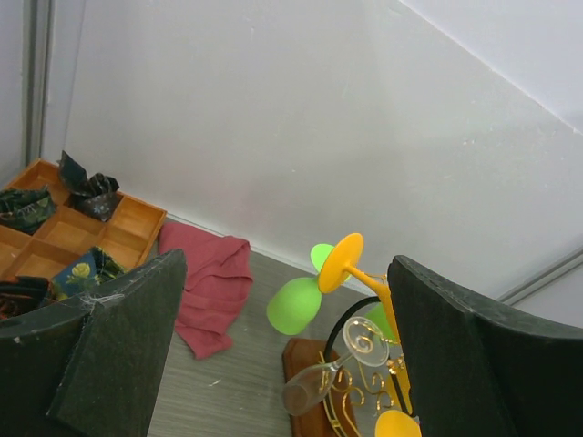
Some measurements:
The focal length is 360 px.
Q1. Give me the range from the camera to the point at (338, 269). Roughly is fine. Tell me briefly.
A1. Around 14 inches.

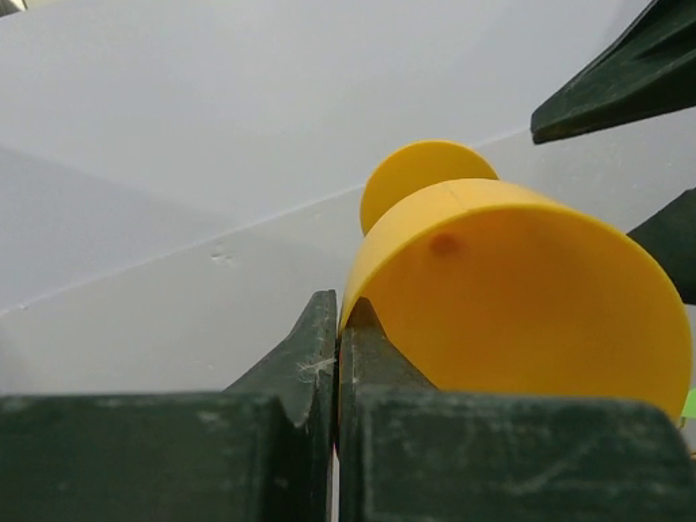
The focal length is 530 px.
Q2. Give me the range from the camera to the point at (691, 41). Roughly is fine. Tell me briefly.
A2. Around 6 inches.

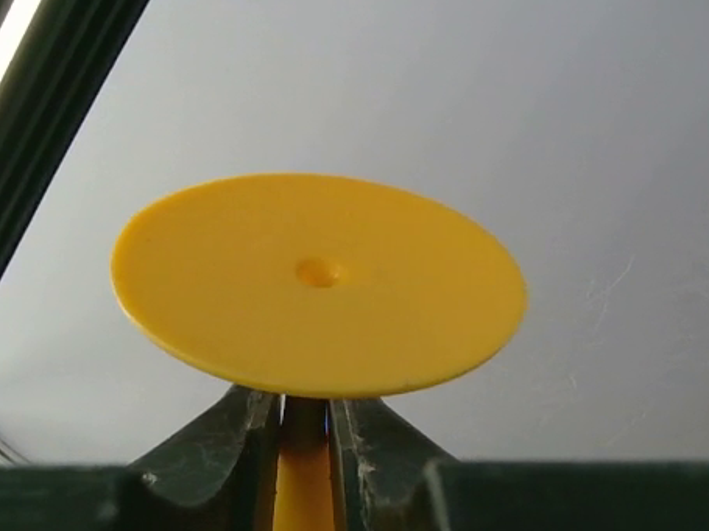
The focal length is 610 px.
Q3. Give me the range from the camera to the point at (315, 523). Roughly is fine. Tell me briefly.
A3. Around 5 inches.

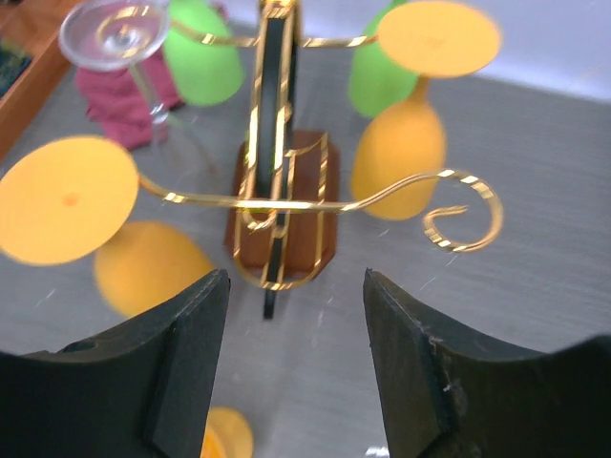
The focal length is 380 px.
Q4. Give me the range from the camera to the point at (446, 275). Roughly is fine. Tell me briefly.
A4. Around 18 inches.

